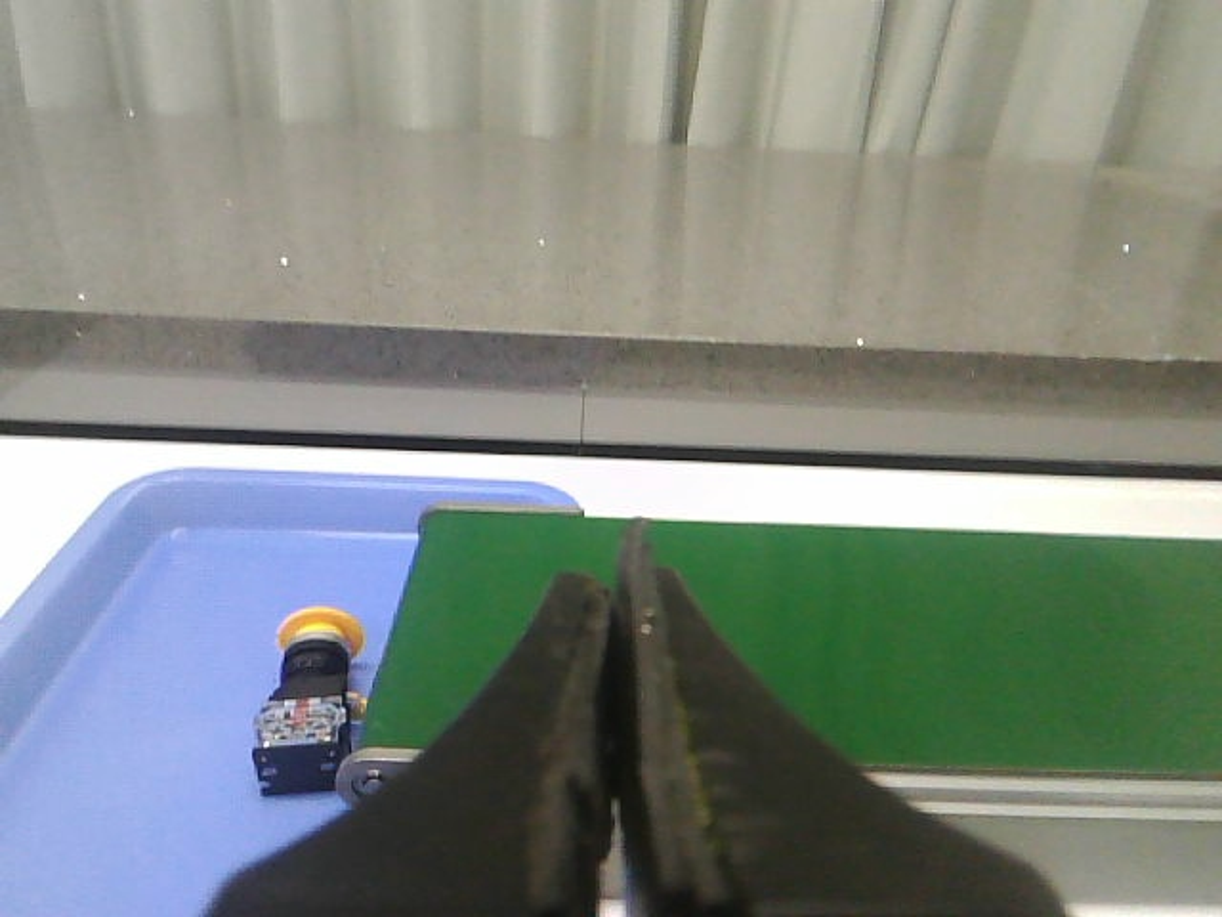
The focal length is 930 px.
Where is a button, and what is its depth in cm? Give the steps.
Location: (310, 694)
Edge pixels: (287, 794), (338, 610)
Size in the image = sqrt((338 - 287)^2 + (794 - 610)^2) = 191 px
Real size ≈ 8.2 cm
Distance = focal length * real size / size in the image = 930 * 8.2 / 191 = 39.9 cm
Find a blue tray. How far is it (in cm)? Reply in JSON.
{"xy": [134, 633], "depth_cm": 46.3}
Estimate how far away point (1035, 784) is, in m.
0.333
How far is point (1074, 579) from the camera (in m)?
0.429
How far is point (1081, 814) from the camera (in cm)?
34.1
